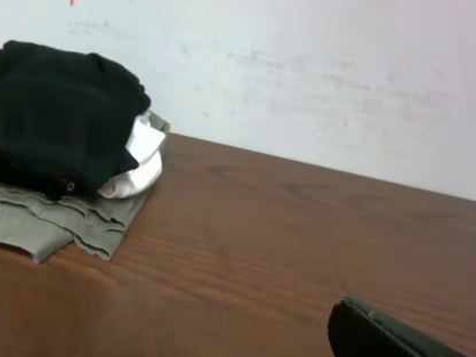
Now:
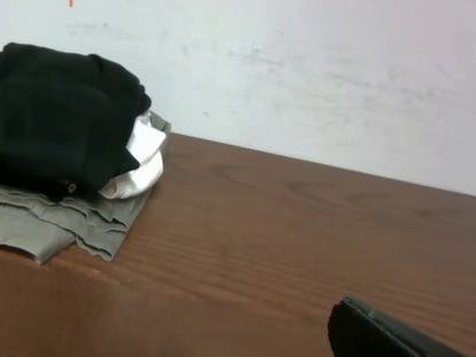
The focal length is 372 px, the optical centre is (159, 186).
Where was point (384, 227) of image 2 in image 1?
[381, 230]
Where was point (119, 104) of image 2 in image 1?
[118, 103]
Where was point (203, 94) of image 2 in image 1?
[203, 94]
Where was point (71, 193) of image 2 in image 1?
[69, 192]
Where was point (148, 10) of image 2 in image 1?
[149, 10]
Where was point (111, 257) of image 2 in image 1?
[109, 256]
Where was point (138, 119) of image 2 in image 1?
[138, 118]
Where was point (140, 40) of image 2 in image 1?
[141, 40]
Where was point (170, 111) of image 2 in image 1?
[169, 111]
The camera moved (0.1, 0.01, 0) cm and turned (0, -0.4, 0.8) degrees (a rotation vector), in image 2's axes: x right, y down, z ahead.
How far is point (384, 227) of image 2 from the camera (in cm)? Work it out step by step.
Same point in image 1: (381, 230)
Lens distortion: small
Without the rotation = (381, 230) rotated by (0, 0.4, -0.8) degrees = (385, 227)
Parallax in x = 385 - 384 = 1 px, too small to triangulate
Estimated depth ≈ 47.9 cm
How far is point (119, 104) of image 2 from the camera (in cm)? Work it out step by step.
Same point in image 1: (118, 103)
Lens distortion: small
Without the rotation = (118, 103) rotated by (0, 0.4, -0.8) degrees = (119, 104)
Parallax in x = 119 - 119 = 0 px, too small to triangulate
Estimated depth ≈ 37.7 cm
